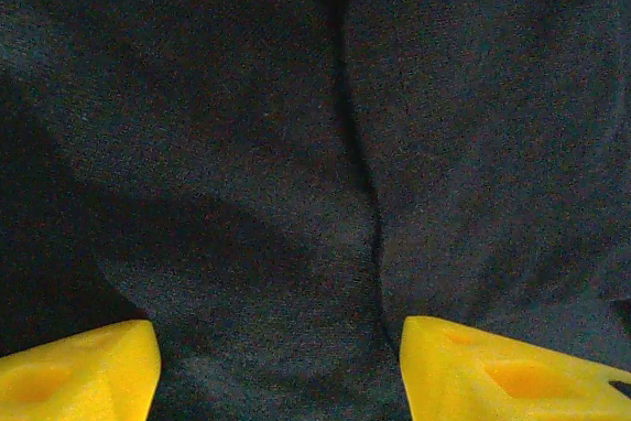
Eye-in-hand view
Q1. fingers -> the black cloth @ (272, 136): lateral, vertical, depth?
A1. left by 0.001 m, up by 0.040 m and forward by 0.017 m

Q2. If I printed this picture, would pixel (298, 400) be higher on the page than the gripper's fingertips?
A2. no

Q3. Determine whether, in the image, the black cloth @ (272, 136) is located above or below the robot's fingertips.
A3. above

